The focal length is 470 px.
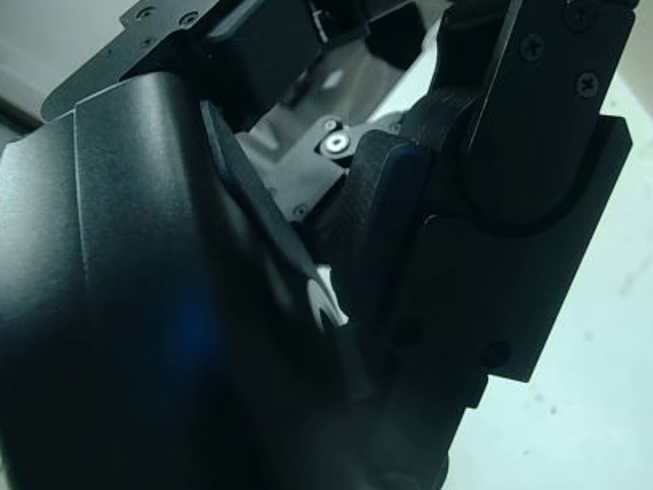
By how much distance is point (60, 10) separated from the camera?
119.60 inches

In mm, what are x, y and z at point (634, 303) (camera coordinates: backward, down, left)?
(-227, 28, -150)

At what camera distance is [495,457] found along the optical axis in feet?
0.82

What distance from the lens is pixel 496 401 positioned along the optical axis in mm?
264

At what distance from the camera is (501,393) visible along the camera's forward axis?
26.4 centimetres

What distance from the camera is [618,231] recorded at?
25.3 centimetres

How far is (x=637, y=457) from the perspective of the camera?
0.20 meters

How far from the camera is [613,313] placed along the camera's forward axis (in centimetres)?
23.3

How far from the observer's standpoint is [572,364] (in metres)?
0.24

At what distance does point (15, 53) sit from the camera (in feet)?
10.45
